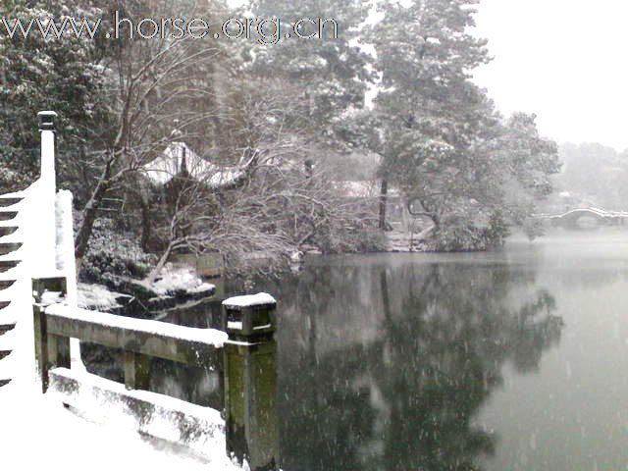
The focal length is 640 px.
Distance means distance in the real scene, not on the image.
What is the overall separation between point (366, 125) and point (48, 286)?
1357 inches

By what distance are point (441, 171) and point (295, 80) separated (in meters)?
10.3

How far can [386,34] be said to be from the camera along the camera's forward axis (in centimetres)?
3897

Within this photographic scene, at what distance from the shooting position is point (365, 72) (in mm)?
40781

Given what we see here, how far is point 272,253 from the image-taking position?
703 inches

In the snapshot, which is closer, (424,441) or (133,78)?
(424,441)

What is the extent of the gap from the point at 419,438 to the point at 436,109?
34212mm

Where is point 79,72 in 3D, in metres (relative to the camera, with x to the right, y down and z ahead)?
(-5.25, -3.66, 14.30)

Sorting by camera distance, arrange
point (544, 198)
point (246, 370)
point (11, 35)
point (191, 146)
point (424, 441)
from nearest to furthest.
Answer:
point (246, 370) < point (424, 441) < point (11, 35) < point (191, 146) < point (544, 198)

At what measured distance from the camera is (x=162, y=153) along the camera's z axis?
55.0ft

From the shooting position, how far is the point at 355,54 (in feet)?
132

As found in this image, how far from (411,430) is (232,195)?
37.9 feet

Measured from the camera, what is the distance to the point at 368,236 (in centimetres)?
3709

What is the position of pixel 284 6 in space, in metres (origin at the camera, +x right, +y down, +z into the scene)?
(-1.80, -13.81, 38.44)

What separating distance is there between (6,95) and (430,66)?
29439 millimetres

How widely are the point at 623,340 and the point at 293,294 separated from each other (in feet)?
31.8

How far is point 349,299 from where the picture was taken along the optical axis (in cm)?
1856

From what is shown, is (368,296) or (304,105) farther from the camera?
(304,105)

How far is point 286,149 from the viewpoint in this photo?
17.8 metres

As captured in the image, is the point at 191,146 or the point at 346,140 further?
the point at 346,140

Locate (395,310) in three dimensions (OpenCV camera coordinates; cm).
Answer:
(213, 195, 1656)

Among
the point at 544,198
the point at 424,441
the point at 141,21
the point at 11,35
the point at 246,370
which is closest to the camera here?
the point at 246,370

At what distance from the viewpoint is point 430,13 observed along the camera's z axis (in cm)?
3928
